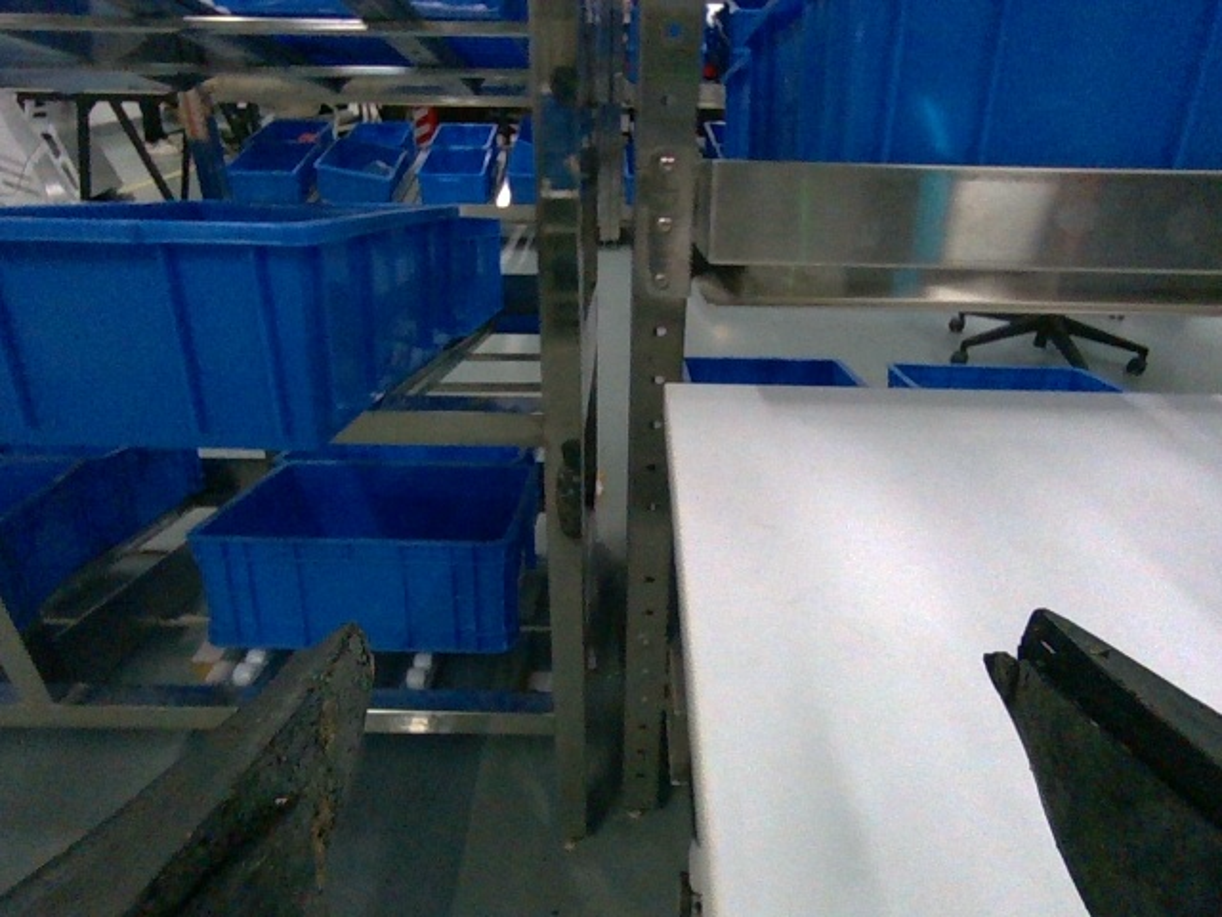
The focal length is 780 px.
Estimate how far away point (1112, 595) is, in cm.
42.2
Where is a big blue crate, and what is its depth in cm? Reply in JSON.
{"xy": [409, 553], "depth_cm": 99.4}
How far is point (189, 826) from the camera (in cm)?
6.6
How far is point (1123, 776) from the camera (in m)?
0.08
